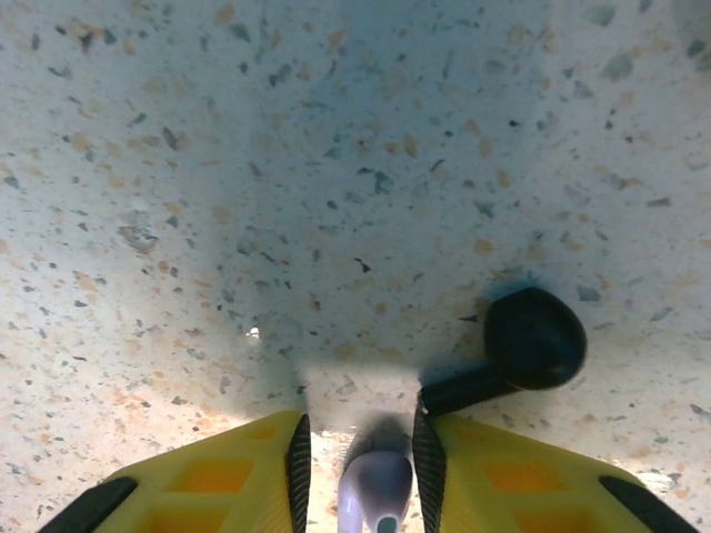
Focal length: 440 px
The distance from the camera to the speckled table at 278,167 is 7.3 cm.
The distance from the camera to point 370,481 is 8.8 cm.
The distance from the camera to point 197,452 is 7.1 cm.
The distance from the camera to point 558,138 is 6.4 cm.
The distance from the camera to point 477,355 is 8.2 cm.
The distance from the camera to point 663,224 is 6.7 cm.
